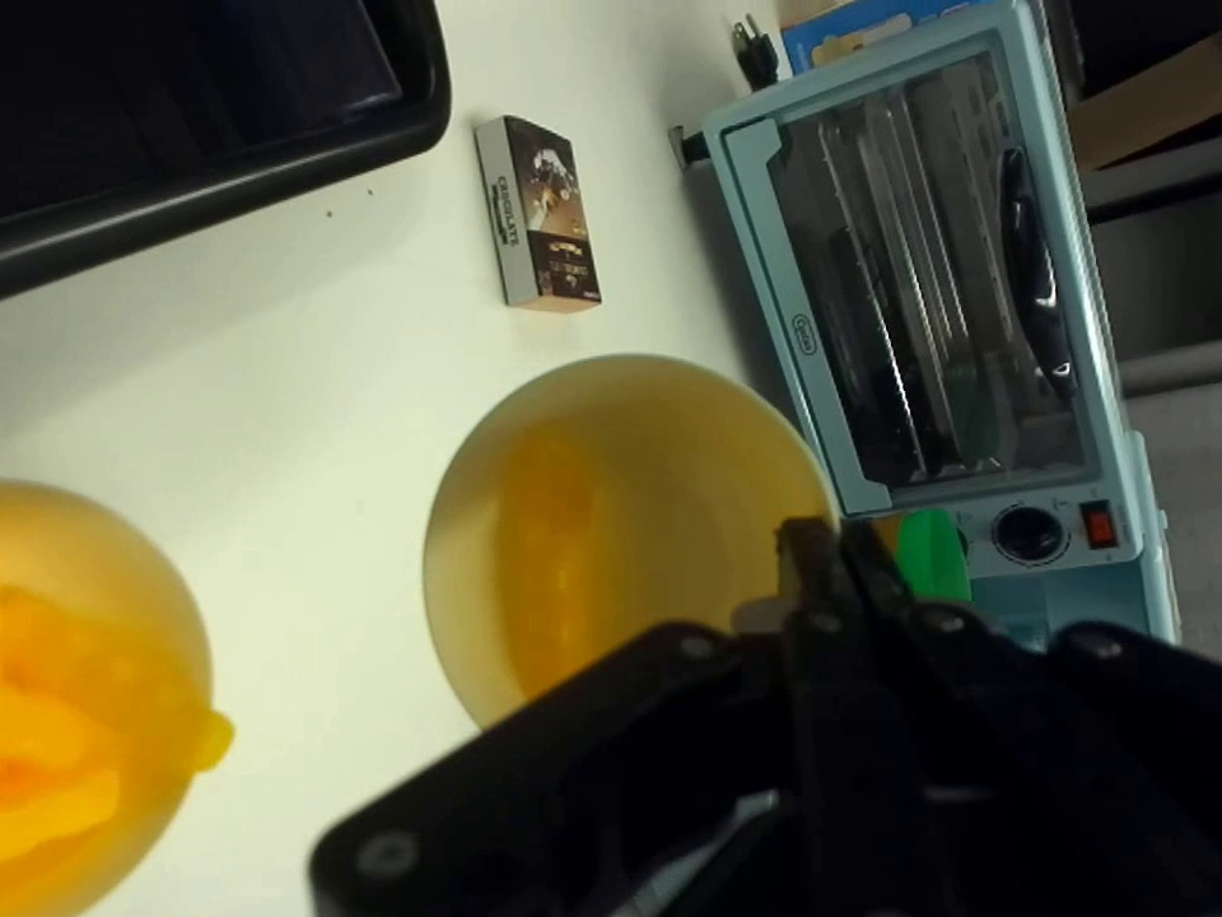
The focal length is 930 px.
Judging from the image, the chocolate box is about 3.2 inches long.
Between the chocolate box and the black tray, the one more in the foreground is the black tray.
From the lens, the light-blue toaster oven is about 22.1 inches away.
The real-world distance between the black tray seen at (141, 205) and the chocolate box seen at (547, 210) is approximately 7.5 inches.
